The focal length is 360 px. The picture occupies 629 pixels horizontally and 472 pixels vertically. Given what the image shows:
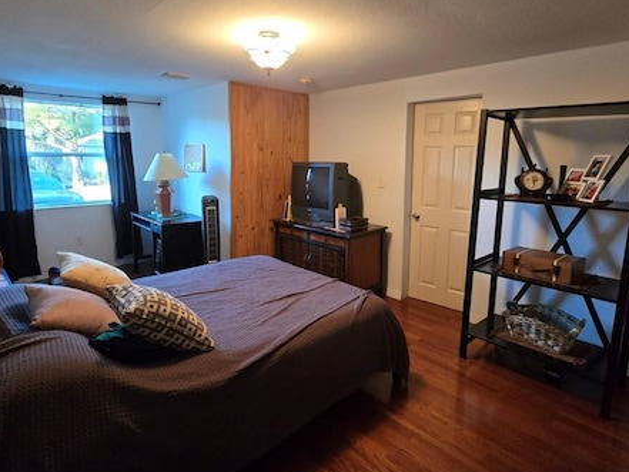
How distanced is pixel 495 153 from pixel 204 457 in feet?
9.36

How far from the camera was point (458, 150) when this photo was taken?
325cm

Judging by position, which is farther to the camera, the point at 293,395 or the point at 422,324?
the point at 422,324

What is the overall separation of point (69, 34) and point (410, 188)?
9.87 ft

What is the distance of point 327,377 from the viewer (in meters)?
1.94

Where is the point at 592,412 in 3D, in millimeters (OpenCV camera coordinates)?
(1603, 998, 2213)

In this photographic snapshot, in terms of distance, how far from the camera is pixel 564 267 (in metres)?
2.27

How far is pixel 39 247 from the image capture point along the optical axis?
4147 millimetres

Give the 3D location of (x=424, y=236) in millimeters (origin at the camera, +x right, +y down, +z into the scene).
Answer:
(1103, -25, 3655)

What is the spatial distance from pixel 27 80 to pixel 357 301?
404 cm

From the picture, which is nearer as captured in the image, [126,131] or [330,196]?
[330,196]

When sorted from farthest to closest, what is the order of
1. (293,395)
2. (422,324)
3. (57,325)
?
(422,324) > (293,395) > (57,325)

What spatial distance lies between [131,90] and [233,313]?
3.43 meters

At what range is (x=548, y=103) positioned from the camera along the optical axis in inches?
102

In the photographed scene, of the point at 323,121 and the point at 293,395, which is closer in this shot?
the point at 293,395

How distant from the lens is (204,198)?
393 centimetres

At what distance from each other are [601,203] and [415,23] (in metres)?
1.54

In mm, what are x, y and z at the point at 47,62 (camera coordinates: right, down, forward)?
(-2192, -1442, 2837)

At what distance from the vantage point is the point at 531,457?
6.26ft

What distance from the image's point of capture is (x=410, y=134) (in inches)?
137

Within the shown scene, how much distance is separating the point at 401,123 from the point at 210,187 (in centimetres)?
219

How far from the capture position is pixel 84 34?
7.05ft

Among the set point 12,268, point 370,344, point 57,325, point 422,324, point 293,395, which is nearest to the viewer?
point 57,325
